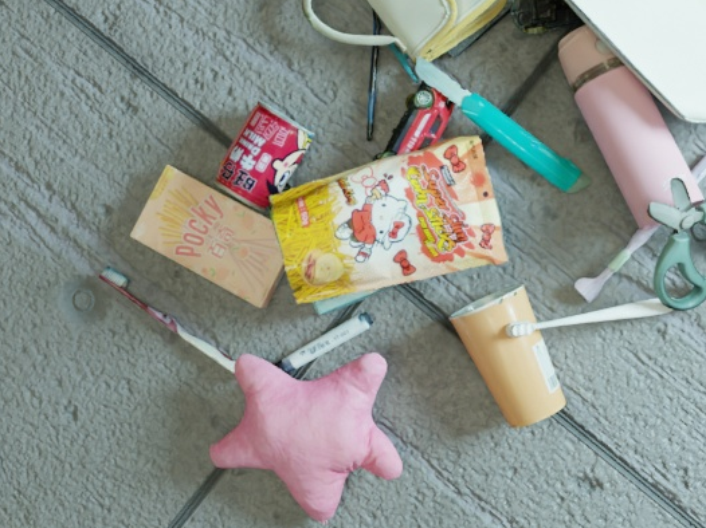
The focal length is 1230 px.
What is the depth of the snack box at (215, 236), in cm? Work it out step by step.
Opposite edges: (146, 201), (281, 275)
Actual size across the line of sight ~ 15.6 cm
Apparent size = sqrt((281 - 146)**2 + (275 - 201)**2) = 154 px
Depth = focal length * actual size / apparent size = 1230 * 15.6 / 154 = 124.6 cm
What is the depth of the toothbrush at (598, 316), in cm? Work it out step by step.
Opposite edges: (506, 331), (665, 305)
Actual size across the line of sight ~ 15.1 cm
Apparent size = sqrt((665 - 506)**2 + (331 - 305)**2) = 161 px
Depth = focal length * actual size / apparent size = 1230 * 15.1 / 161 = 115.4 cm
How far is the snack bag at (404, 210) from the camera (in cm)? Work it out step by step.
Opposite edges: (280, 249), (494, 197)
Actual size across the line of sight ~ 20.7 cm
Apparent size = sqrt((494 - 280)**2 + (249 - 197)**2) = 220 px
Depth = focal length * actual size / apparent size = 1230 * 20.7 / 220 = 115.7 cm
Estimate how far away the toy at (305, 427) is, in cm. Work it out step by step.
Opposite edges: (208, 454), (399, 455)
Actual size across the line of sight ~ 18.7 cm
Apparent size = sqrt((399 - 208)**2 + (455 - 454)**2) = 191 px
Depth = focal length * actual size / apparent size = 1230 * 18.7 / 191 = 120.4 cm
